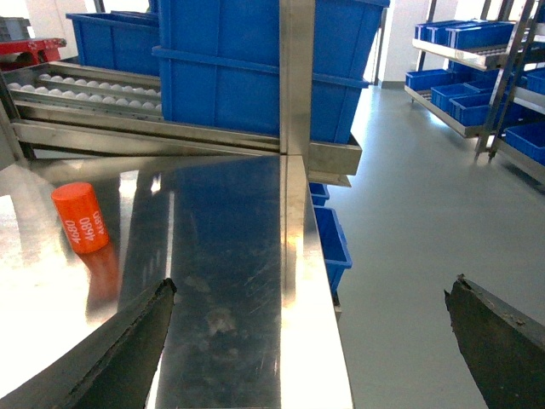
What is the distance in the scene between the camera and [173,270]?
42.6 centimetres

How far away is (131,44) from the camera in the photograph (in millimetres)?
1140

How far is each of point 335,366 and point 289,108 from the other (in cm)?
52.8

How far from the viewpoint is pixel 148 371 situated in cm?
8.9

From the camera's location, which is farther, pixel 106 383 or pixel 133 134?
pixel 133 134

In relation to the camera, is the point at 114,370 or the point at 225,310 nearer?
the point at 114,370

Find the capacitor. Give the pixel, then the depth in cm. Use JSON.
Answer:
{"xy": [80, 217], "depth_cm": 42.5}

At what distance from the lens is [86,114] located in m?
0.767

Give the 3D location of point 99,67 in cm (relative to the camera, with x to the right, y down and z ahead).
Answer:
(-61.8, -50.2, 117.4)

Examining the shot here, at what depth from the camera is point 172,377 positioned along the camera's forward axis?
0.985 ft

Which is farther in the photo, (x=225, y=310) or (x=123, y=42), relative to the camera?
(x=123, y=42)

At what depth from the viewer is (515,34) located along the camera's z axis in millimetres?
2414

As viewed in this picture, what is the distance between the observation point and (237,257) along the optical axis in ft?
1.470

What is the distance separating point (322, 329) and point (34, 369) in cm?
26.9

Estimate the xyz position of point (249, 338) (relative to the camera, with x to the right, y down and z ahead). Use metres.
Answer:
(-0.027, 0.125, 0.335)

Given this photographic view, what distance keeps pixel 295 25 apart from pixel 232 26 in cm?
16.2

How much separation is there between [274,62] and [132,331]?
74.9 centimetres

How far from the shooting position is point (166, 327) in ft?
0.322
